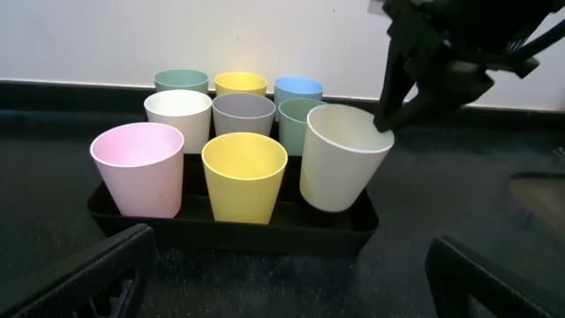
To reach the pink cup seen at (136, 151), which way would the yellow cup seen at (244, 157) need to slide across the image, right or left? left
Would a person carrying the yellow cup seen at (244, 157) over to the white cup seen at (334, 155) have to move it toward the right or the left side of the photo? right
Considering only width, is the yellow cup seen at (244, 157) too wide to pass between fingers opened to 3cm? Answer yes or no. Yes.
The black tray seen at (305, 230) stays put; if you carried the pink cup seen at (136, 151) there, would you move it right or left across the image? right
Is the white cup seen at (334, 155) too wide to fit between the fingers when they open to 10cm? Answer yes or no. No.
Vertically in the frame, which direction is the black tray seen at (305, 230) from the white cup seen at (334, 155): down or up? down
